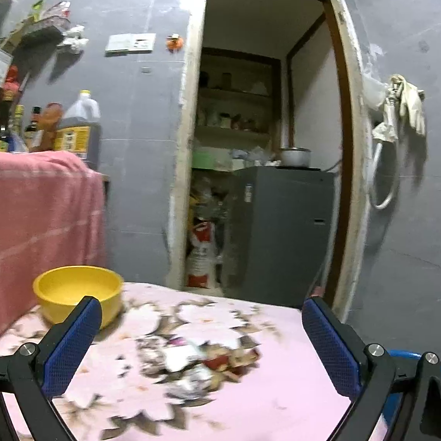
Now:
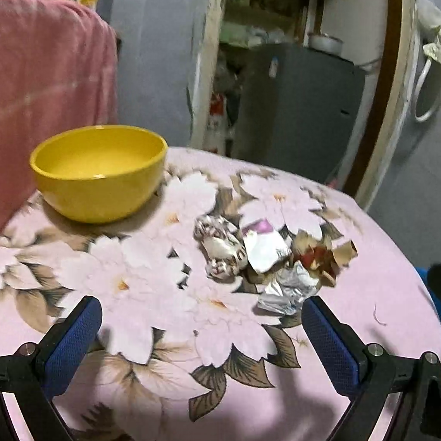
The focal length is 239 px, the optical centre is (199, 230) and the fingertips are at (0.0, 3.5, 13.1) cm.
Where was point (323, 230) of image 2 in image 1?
[242, 341]
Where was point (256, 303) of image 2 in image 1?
[168, 390]
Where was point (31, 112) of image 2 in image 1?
[36, 249]
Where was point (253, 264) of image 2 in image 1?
[169, 365]
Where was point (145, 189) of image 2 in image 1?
[108, 314]
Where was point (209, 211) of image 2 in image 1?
[149, 332]
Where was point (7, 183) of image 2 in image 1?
[19, 295]
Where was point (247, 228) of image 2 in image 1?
[169, 343]
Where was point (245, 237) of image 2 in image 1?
[166, 348]
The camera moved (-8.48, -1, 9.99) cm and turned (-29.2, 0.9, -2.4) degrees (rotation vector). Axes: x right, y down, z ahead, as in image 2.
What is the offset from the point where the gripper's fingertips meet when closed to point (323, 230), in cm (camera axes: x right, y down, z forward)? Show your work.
Match in image 1: (242, 341)
Lens distortion: too large to triangulate
Estimated depth ≈ 23.2 cm
Right of the camera ≈ 13.3 cm
Down from the camera ≈ 0.0 cm
Offset = (right, down, depth) - fingertips = (13.3, 0.0, 23.2) - (0.0, 3.5, 13.1) = (13.3, -3.5, 10.1) cm
Would closing now pinch that exact spot? no
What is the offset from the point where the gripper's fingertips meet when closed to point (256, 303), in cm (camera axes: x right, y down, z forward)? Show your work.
Match in image 1: (168, 390)
Lens distortion: too large to triangulate
Estimated depth ≈ 17.3 cm
Right of the camera ≈ 4.4 cm
Down from the camera ≈ 5.6 cm
Offset = (right, down, depth) - fingertips = (4.4, 5.6, 17.3) - (0.0, 3.5, 13.1) = (4.4, 2.1, 4.2) cm
Would closing now pinch that exact spot? no
